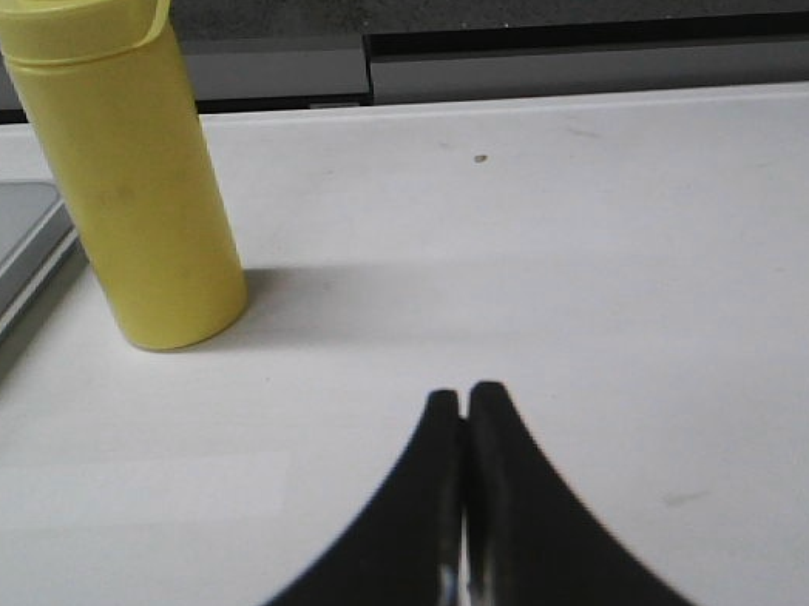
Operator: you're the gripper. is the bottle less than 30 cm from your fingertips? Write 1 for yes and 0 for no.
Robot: 1
